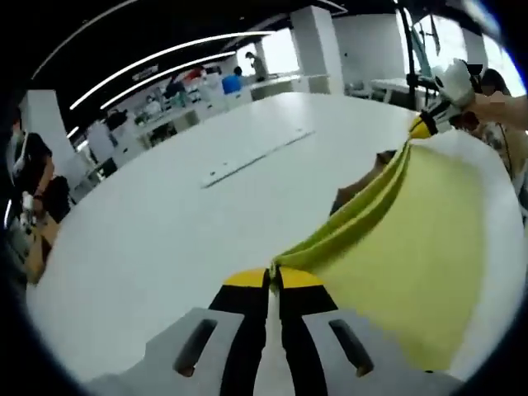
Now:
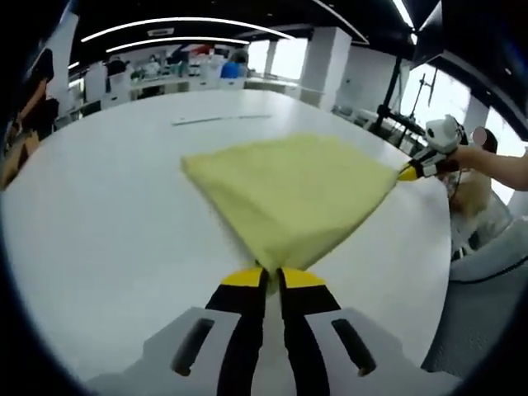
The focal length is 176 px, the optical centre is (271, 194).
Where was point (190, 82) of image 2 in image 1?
[196, 109]
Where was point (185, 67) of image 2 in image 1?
[184, 96]
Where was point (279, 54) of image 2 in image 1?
[268, 52]
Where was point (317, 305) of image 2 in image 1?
on the gripper
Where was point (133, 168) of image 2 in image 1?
[185, 302]
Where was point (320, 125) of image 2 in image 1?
[374, 123]
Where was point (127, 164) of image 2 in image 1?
[172, 291]
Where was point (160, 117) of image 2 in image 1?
[181, 176]
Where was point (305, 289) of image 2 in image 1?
on the gripper
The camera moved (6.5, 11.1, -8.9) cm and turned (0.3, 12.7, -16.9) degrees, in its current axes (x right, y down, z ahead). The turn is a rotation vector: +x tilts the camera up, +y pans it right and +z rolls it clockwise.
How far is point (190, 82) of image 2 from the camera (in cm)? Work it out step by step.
Same point in image 1: (196, 109)
Lens distortion: too large to triangulate
Depth by eye ~ 167.9 cm
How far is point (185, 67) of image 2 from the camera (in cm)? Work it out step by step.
Same point in image 1: (184, 96)
Lens distortion: too large to triangulate
Depth by eye ~ 373.1 cm
